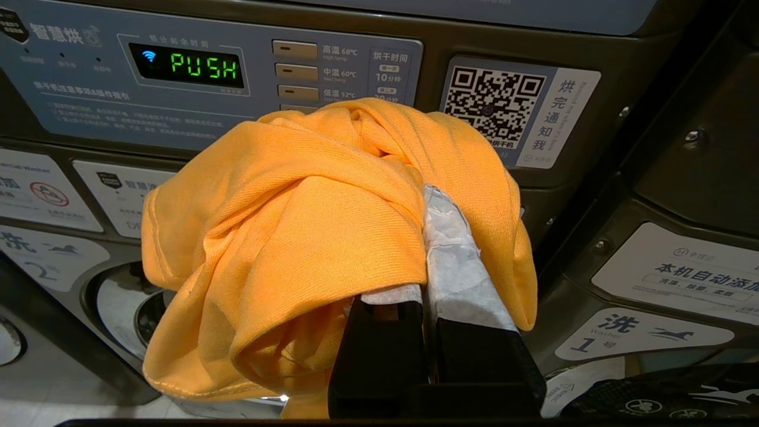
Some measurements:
1. Check the length of the green display. In cm, please.
6.9 cm
